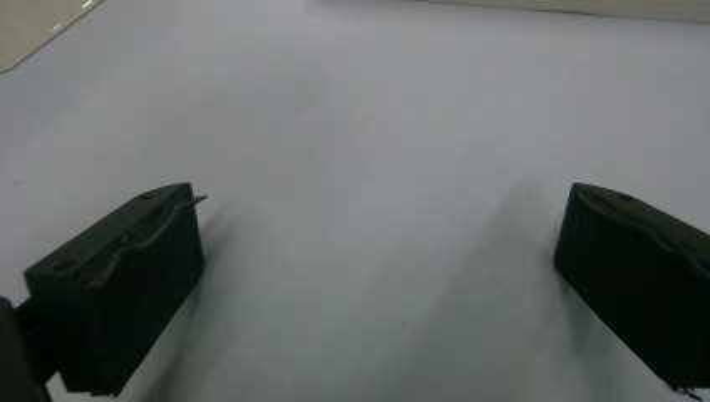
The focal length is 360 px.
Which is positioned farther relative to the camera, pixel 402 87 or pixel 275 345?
pixel 402 87

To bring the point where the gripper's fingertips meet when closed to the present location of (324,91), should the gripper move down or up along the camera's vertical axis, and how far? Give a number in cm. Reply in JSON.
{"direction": "up", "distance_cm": 3.0}

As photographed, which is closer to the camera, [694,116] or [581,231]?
[581,231]

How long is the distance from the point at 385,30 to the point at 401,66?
0.016m

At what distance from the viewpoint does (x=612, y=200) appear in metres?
0.073

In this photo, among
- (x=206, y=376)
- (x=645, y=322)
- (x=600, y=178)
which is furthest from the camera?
(x=600, y=178)

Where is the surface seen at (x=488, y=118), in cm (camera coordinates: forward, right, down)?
(11.3, 4.2, -2.6)

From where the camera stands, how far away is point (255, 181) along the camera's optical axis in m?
0.104

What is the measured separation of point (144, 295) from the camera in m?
0.065

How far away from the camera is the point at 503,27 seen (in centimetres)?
12.6

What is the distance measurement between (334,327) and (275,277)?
0.78 inches

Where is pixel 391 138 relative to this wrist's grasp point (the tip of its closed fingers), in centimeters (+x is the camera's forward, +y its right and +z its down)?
(0.2, 0.6, -1.4)

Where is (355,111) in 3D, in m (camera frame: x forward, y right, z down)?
(0.113, 0.000, -0.028)

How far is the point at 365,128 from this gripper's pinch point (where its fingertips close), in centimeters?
1.8

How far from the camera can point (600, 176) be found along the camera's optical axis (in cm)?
10.6

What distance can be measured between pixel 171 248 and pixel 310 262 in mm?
35

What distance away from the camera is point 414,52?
0.121 metres

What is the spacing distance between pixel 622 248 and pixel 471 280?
0.118 ft

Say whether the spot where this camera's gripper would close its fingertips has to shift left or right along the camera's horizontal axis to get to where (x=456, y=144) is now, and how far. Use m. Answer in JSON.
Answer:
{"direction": "right", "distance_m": 0.026}

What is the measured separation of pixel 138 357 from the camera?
0.211 ft

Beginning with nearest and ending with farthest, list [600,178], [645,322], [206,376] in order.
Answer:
[645,322] → [206,376] → [600,178]

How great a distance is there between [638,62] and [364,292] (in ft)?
0.393

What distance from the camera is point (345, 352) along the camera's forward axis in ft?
0.291

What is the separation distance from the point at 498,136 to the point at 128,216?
0.325 feet

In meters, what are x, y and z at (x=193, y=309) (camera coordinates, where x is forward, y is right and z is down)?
(0.091, -0.041, 0.027)

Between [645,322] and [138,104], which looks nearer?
[645,322]

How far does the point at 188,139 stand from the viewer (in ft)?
0.355
